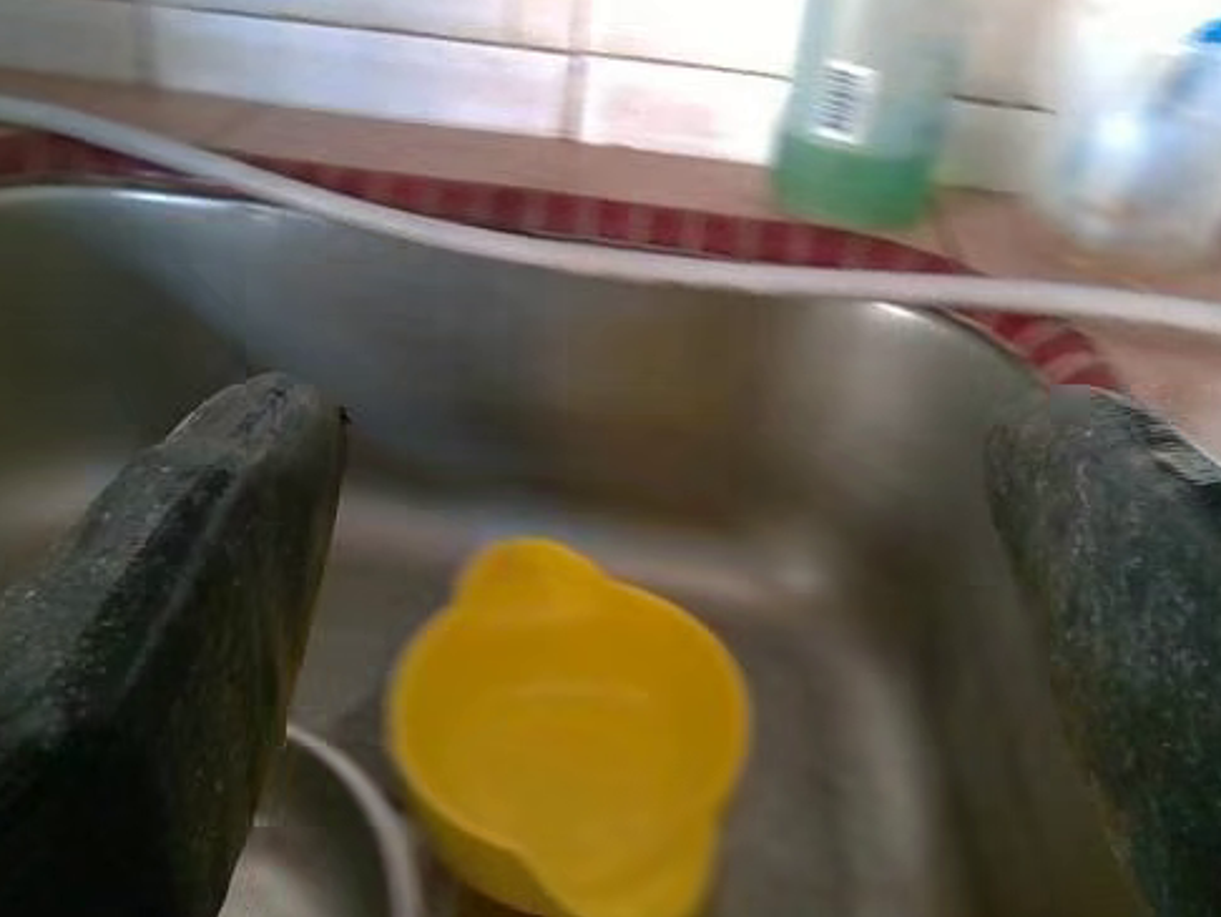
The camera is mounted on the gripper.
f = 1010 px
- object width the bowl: 11 cm
